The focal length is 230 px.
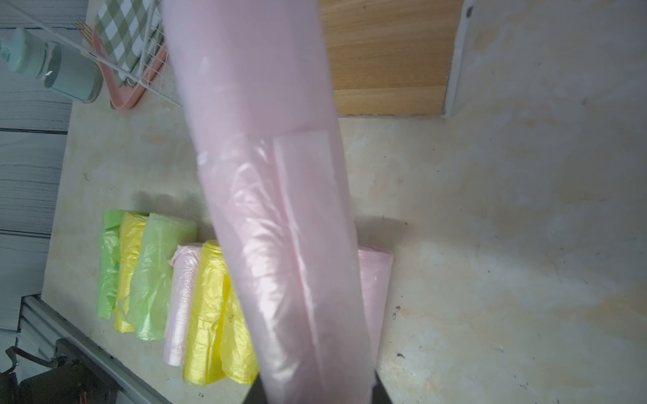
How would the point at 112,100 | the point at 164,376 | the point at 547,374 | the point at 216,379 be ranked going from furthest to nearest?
the point at 112,100 > the point at 164,376 > the point at 216,379 > the point at 547,374

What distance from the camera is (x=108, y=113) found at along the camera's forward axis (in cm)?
42.6

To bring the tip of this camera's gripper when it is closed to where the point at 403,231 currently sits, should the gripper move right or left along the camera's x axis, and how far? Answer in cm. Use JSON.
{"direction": "right", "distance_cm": 7.2}

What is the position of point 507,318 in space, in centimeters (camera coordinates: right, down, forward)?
(13.6, 7.0, 16.3)

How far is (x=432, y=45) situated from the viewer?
18.4 centimetres

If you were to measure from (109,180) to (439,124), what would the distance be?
1.726 ft

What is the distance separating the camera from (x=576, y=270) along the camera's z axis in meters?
0.15

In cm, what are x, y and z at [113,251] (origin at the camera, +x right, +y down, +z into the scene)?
(-28.0, 4.7, 30.8)

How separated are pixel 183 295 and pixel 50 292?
1.570 feet

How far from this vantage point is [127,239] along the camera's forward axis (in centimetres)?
29.0

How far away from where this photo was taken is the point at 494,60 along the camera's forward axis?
0.17 m

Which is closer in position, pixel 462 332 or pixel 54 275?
pixel 462 332

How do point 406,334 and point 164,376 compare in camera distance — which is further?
point 164,376

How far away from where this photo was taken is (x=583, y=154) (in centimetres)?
15.2

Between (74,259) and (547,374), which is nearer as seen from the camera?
(547,374)

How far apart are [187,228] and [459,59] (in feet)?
1.04

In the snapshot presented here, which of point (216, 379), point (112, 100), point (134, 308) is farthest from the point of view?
point (112, 100)

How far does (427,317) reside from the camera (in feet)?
0.60

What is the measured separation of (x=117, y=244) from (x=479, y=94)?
0.44 metres

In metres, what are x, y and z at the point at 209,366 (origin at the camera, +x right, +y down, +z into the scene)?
(-0.109, 0.141, 0.226)

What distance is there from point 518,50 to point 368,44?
0.12m

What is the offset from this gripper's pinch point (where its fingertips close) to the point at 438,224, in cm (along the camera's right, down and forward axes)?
(9.7, -4.3, 9.0)

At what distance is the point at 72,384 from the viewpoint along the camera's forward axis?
0.35 meters

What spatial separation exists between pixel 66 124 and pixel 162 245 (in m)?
0.54

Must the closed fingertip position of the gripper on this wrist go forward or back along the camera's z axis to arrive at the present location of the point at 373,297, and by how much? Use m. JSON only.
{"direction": "forward", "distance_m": 0.071}

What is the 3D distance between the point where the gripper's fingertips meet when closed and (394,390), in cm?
14.6

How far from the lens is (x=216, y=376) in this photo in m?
0.23
